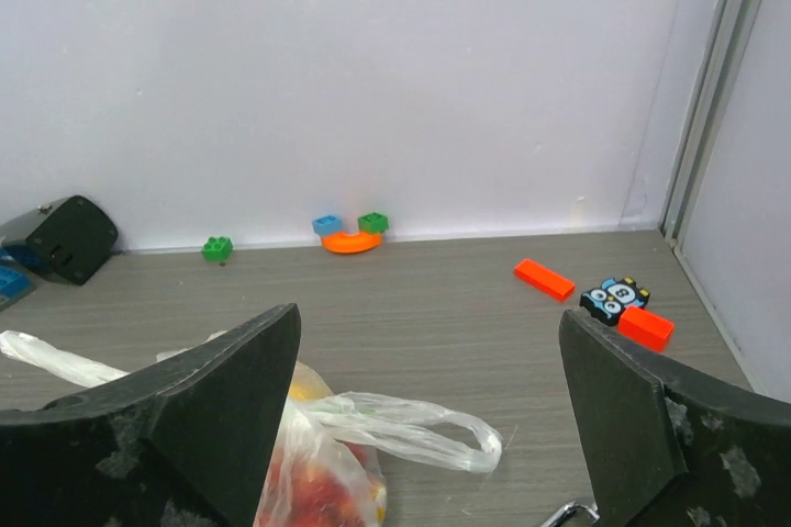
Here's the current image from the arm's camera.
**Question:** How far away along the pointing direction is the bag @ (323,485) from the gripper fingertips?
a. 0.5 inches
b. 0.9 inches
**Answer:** a

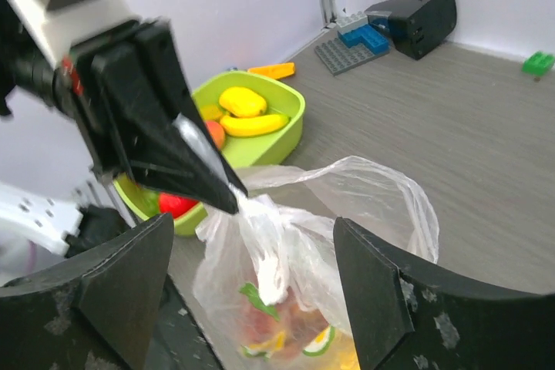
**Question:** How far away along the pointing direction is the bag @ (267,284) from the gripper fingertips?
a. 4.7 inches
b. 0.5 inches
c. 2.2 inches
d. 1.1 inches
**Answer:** b

